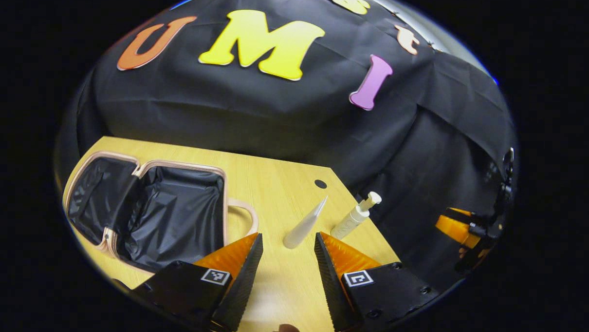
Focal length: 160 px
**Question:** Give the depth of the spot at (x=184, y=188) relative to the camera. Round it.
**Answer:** The depth is 0.31 m.

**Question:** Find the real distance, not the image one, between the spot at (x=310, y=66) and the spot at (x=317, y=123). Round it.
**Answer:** Straight line: 0.23 m.

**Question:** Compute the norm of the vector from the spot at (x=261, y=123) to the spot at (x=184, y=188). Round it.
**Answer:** Looks like 0.31 m.

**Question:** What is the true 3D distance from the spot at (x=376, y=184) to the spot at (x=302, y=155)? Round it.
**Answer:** They're about 0.48 m apart.

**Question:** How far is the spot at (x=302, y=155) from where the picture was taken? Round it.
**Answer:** Its depth is about 0.60 m.

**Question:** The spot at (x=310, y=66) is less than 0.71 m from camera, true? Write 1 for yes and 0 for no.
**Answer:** 1

